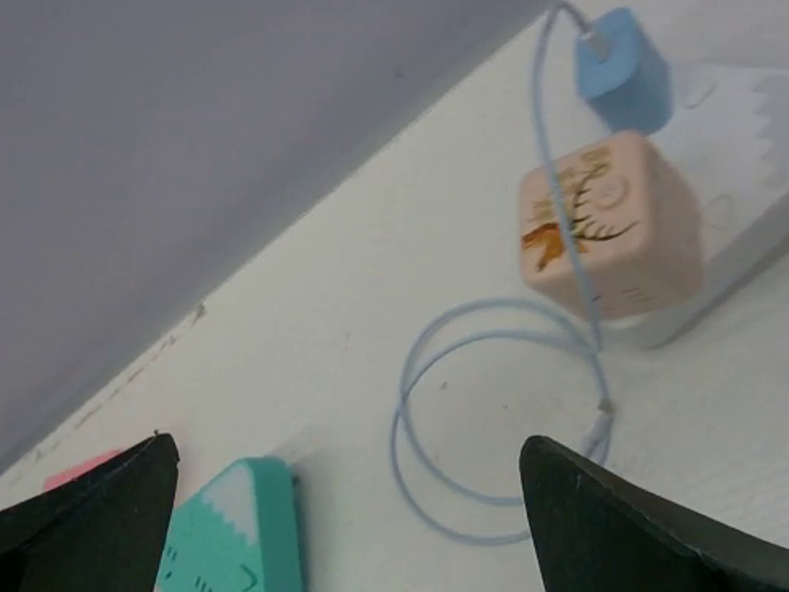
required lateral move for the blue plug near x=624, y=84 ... Right
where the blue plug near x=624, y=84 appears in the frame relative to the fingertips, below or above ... Above
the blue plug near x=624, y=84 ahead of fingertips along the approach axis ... 19.0 centimetres
